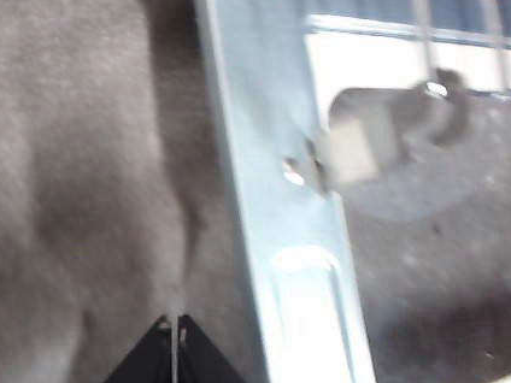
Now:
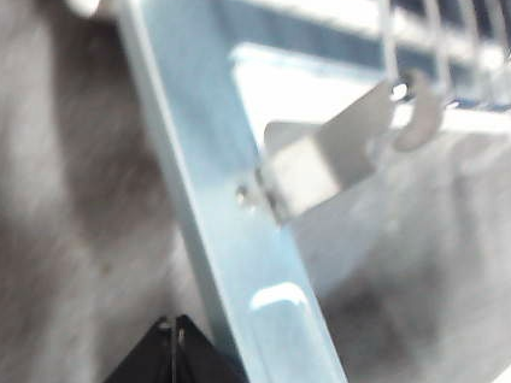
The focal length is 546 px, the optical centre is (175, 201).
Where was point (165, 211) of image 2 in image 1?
hidden
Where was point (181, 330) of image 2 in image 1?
on the gripper
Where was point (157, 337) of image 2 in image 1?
on the gripper
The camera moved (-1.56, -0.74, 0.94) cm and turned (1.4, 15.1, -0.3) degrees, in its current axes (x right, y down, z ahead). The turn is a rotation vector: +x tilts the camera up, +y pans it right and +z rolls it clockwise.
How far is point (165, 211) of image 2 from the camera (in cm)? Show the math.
Match in image 1: hidden, so can't triangulate
Estimated depth ≈ 17.6 cm
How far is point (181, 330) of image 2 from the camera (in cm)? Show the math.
Match in image 1: it moves with the camera, so can't triangulate
Estimated depth ≈ 11.9 cm
